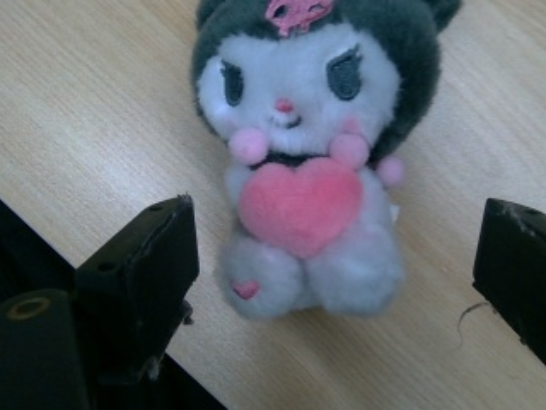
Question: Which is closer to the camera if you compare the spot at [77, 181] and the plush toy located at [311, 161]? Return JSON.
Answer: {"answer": "plush toy located at [311, 161]"}

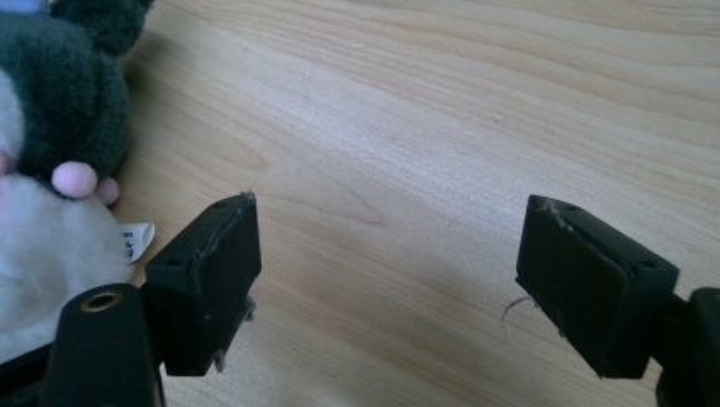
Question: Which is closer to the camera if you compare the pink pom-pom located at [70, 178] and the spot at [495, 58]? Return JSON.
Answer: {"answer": "pink pom-pom located at [70, 178]"}

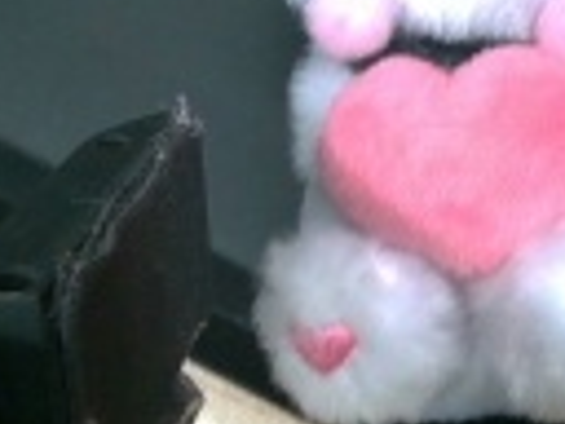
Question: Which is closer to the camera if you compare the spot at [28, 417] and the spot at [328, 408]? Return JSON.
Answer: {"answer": "spot at [28, 417]"}

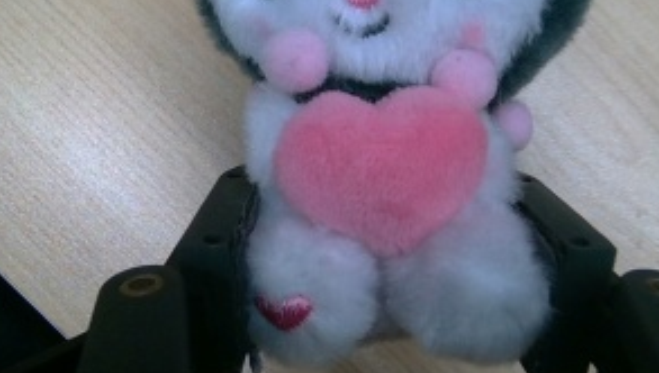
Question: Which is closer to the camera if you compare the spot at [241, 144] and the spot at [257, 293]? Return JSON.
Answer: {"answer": "spot at [257, 293]"}

